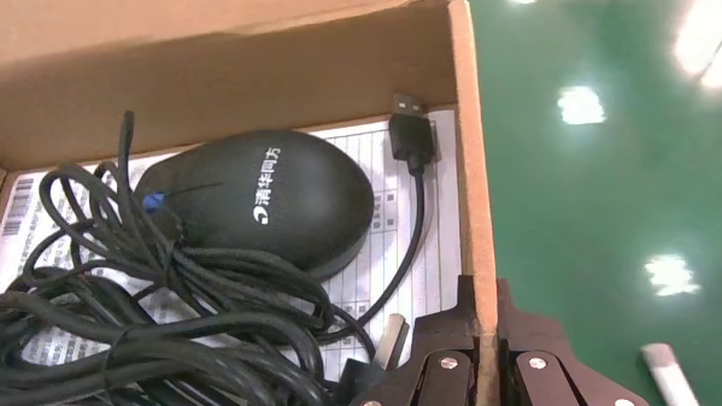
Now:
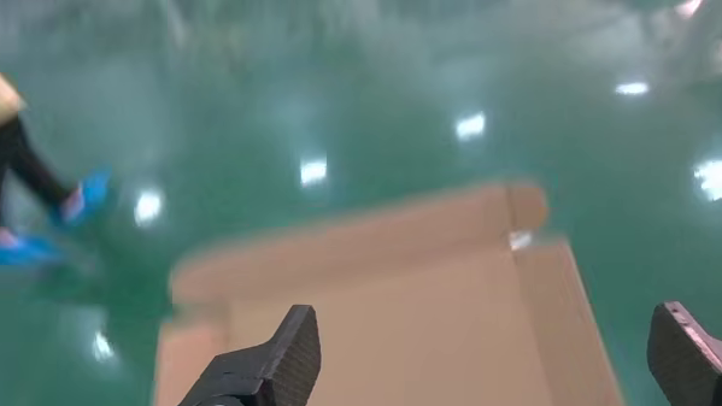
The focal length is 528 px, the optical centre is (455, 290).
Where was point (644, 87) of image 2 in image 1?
out of view
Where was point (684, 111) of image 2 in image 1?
[559, 29]
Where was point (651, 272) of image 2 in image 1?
[504, 187]
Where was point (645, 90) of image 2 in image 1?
[531, 2]
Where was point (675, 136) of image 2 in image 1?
[547, 54]
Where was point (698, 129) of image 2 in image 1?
[569, 51]
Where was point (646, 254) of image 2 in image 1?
[503, 168]
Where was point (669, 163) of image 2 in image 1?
[538, 80]
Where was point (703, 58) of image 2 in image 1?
out of view
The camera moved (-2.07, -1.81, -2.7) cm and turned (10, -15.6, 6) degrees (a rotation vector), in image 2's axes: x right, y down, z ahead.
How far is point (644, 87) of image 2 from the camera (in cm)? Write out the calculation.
In image 1: out of view, so can't triangulate
Depth ≈ 164.9 cm
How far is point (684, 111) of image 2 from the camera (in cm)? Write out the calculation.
In image 1: (559, 29)
Lens distortion: small
Corrected for the turn = (559, 29) rotated by (-10, 15.6, -6) degrees = (682, 102)
Shift in y = 102 − 111 = -9 px, too small to triangulate
Depth ≈ 156.8 cm
